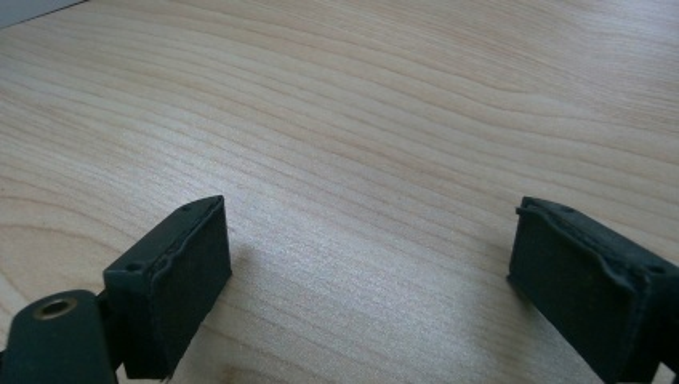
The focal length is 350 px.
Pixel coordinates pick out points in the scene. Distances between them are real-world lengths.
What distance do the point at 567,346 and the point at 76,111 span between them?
17.6cm

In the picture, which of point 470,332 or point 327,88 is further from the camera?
point 327,88

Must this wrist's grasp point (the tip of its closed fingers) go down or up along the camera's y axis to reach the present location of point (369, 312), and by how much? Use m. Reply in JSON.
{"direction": "down", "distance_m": 0.026}

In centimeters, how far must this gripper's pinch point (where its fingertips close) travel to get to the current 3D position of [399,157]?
2.2

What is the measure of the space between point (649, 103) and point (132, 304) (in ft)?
0.565

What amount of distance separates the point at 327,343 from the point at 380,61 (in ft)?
0.348

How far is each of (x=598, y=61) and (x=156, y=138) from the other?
17.2 cm

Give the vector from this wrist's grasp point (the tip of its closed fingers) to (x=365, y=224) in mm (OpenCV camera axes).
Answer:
(-1, 3, -7)

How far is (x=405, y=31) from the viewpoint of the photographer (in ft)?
0.487

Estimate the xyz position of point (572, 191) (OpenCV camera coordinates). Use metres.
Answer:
(0.075, 0.000, 0.110)

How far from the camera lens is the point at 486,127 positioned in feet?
0.404

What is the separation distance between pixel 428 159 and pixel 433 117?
18mm

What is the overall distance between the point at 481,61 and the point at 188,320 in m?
0.136

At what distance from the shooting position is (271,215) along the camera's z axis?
0.353 feet

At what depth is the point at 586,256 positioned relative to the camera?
0.062 meters

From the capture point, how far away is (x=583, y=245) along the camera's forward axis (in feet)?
0.207

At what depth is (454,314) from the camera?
93mm

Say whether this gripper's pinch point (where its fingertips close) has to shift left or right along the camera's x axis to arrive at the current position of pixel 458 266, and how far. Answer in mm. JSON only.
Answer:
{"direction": "right", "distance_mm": 25}

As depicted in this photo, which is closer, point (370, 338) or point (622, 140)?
point (370, 338)

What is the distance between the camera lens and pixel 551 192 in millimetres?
110

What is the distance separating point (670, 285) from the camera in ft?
0.170

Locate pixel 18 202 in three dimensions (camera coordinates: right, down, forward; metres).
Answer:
(-0.102, 0.003, 0.110)

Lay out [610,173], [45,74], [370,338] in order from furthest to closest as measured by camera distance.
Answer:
[45,74] → [610,173] → [370,338]

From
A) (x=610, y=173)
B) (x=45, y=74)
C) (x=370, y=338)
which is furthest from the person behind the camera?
(x=45, y=74)

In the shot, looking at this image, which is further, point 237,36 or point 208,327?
point 237,36

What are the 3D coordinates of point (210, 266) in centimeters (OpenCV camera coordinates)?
(-2.8, 1.6, 7.5)

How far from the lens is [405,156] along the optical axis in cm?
11.8
